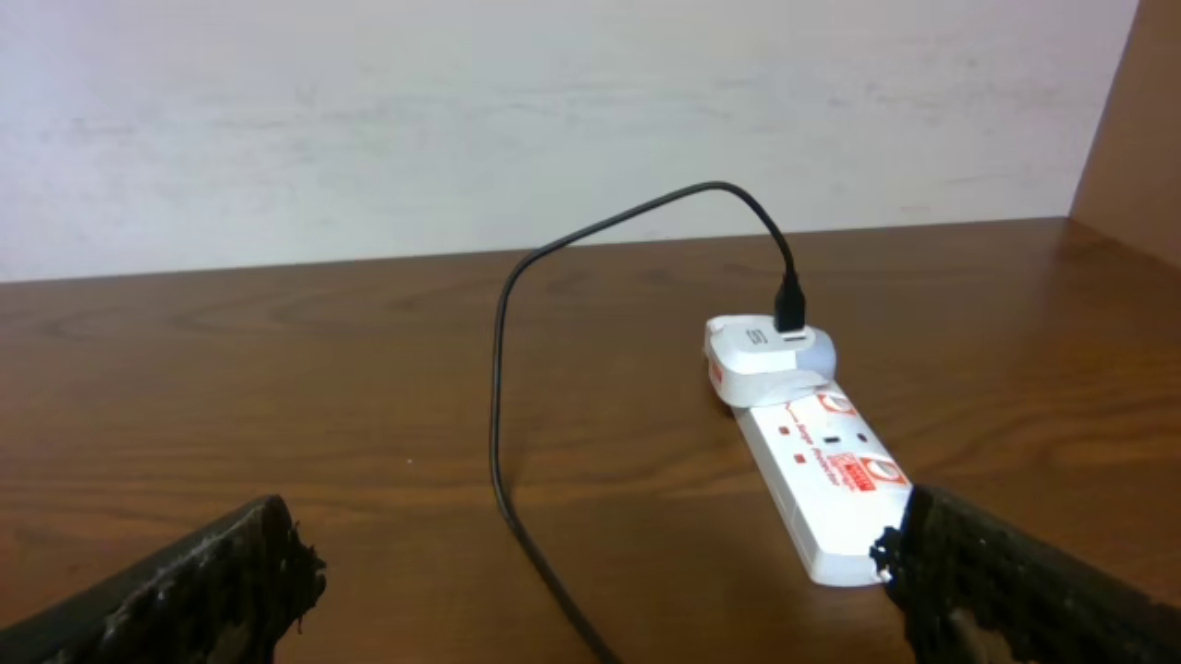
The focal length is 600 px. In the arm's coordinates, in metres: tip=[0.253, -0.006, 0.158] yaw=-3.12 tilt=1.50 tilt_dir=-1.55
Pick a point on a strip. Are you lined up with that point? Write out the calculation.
Strip: at (818, 467)
Going straight down, the gripper lands: below the image
Error right in the image ≈ 0.111 m
Error up in the image ≈ 0.169 m
Image right, in the arm's axes = (cos(yaw), sin(yaw)) = (cos(-3.12), sin(-3.12)) = (-1.000, -0.022)
Image up, in the arm's axes = (-sin(yaw), cos(yaw)) = (0.022, -1.000)
Move = error right · image right + error up · image up = 0.111 · (-1.000, -0.022) + 0.169 · (0.022, -1.000) = (-0.107, -0.171) m
Target = tip + move = (0.253, -0.006) + (-0.107, -0.171) = (0.146, -0.177) m
Distance to move = √((-0.107)² + (-0.171)²) = 0.202 m
Lined up (within 0.02 m)? 0.202 ≥ 0.02, so no
